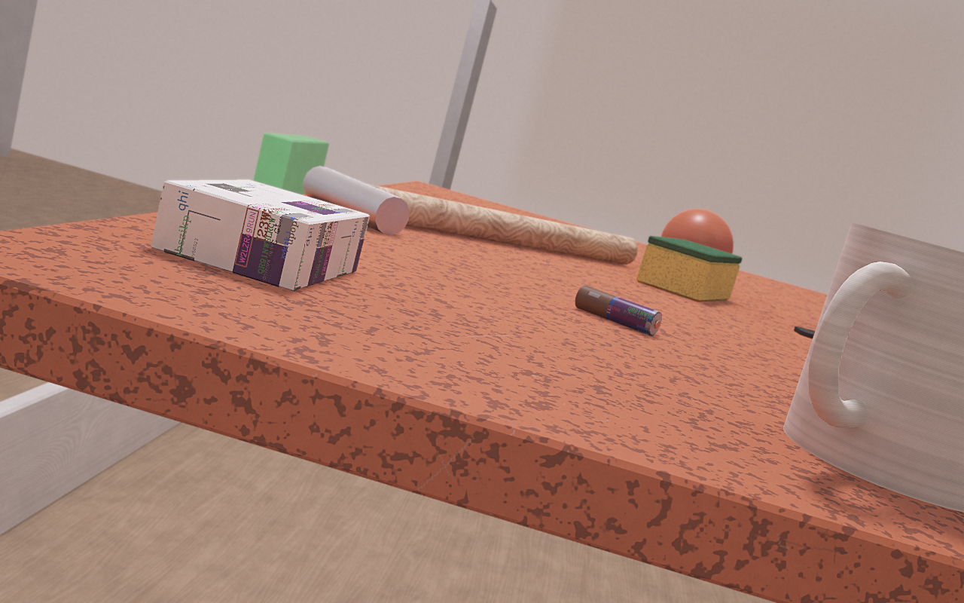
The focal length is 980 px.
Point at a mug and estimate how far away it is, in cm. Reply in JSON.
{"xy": [889, 368], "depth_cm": 35.6}
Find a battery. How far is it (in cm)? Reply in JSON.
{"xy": [618, 310], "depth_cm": 55.4}
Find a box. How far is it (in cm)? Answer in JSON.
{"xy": [259, 231], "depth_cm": 41.5}
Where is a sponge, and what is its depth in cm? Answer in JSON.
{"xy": [688, 269], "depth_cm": 76.7}
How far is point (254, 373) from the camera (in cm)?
31.3
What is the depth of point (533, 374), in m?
0.384
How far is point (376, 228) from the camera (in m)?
0.665
